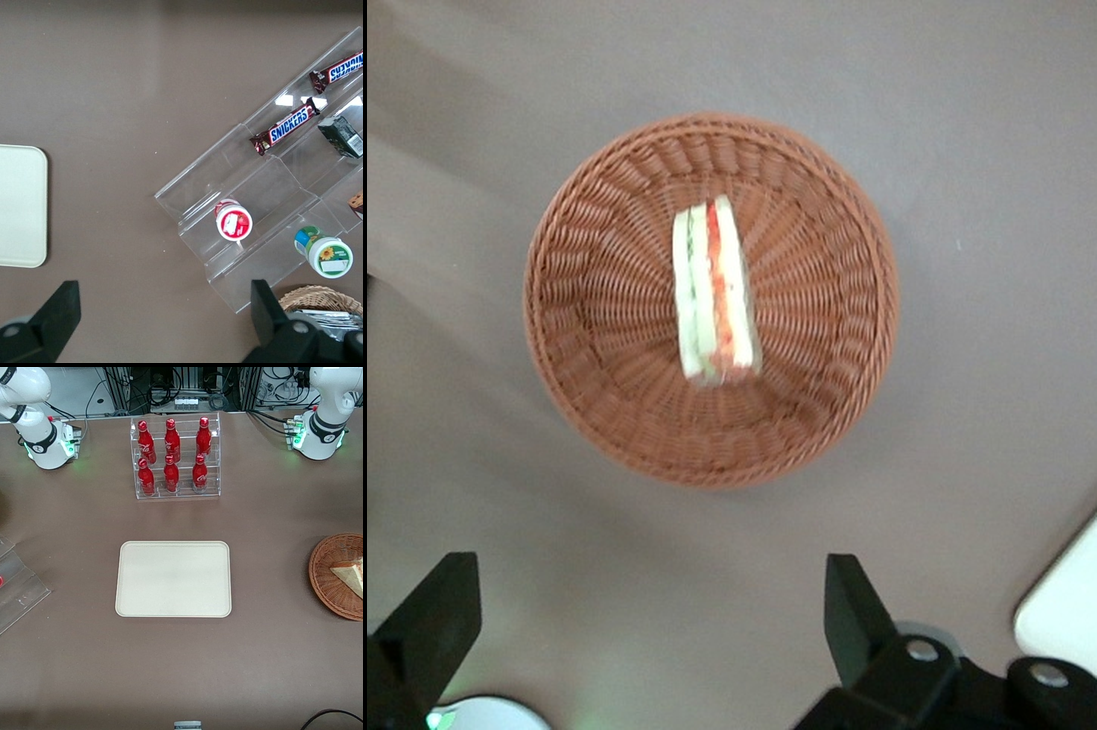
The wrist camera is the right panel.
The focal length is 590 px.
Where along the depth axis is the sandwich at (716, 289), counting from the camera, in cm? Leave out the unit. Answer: 41.3
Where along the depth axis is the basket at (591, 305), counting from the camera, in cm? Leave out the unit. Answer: 51.1
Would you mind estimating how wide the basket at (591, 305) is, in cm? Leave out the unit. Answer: 28.8
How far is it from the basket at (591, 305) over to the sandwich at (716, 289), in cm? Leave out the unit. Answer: 14.4
